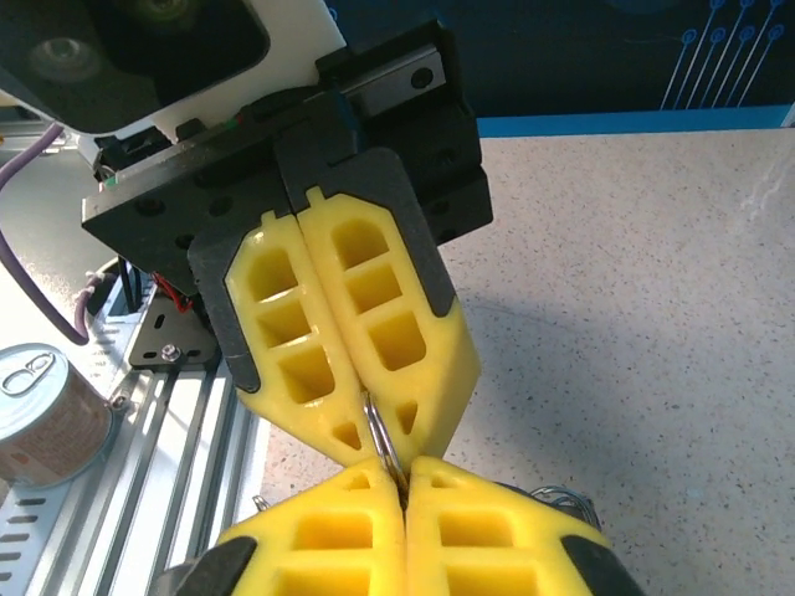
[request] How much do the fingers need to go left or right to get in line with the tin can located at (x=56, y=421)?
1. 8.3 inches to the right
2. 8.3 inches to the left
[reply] 2
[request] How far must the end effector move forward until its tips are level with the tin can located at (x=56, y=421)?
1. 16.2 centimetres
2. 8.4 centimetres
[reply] 1
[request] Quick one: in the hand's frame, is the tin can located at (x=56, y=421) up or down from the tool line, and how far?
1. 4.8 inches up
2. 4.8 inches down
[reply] 2
